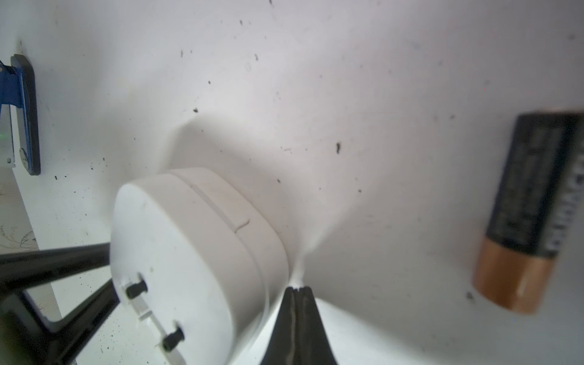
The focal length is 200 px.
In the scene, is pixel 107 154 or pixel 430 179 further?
pixel 107 154

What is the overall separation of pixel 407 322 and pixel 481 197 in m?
0.053

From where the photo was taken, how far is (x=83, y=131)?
7.67 inches

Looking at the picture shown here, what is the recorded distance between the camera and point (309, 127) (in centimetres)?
8.6

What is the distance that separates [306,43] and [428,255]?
0.290ft

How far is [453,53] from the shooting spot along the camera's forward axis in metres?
0.063

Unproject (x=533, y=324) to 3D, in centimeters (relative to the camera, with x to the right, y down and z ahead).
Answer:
(7.5, 4.2, 6.4)

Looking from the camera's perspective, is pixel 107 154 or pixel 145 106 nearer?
pixel 145 106

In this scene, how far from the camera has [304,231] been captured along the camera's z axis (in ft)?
0.319

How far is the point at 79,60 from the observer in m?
0.173

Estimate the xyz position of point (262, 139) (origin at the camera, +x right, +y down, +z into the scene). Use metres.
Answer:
(-0.015, -0.019, 0.097)

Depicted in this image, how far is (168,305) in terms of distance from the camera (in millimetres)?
100

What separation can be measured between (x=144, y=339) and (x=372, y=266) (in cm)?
27.4

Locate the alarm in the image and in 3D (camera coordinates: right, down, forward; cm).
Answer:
(190,252), at (-4.1, 2.6, 8.1)

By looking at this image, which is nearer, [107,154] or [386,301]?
[386,301]

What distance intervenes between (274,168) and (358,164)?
3.8 centimetres

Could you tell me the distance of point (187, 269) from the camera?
0.277 ft

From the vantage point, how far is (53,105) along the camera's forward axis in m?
0.220
